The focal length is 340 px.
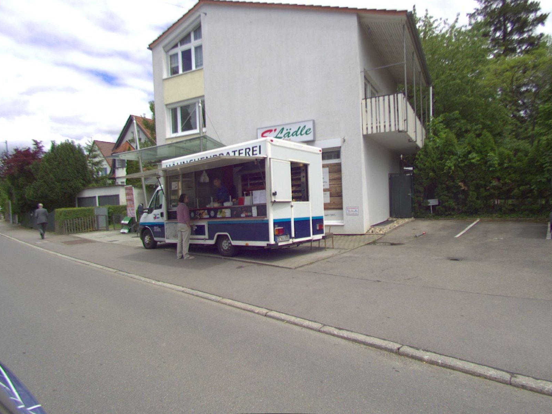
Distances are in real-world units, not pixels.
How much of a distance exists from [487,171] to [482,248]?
20.5 ft

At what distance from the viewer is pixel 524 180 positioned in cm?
1287

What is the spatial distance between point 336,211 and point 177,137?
8.34 meters

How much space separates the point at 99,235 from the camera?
57.8 ft

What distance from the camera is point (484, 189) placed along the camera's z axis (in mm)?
13650

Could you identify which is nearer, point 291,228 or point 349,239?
point 291,228

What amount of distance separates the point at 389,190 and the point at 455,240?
643cm

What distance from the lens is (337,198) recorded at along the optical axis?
1268 cm

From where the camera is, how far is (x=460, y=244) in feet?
31.1

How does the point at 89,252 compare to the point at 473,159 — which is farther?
the point at 473,159

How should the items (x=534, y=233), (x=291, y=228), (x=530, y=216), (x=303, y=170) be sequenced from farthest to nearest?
1. (x=530, y=216)
2. (x=534, y=233)
3. (x=303, y=170)
4. (x=291, y=228)

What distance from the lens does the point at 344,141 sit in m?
12.3

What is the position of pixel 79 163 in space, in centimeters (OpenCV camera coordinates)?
(-1462, -318, 2578)

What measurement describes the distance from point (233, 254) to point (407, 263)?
13.6ft

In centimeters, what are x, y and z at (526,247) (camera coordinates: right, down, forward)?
(605, 95, 826)

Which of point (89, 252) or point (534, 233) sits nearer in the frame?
point (534, 233)

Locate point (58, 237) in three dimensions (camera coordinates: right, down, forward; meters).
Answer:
(-11.16, 1.51, 17.75)

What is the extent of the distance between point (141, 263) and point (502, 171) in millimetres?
13322

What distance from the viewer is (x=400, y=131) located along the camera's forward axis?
11.8 m

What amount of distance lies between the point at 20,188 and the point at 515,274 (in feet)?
96.0

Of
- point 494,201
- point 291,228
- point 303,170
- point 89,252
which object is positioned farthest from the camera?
point 494,201

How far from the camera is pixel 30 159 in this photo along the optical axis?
937 inches

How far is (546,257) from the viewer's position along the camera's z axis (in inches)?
284
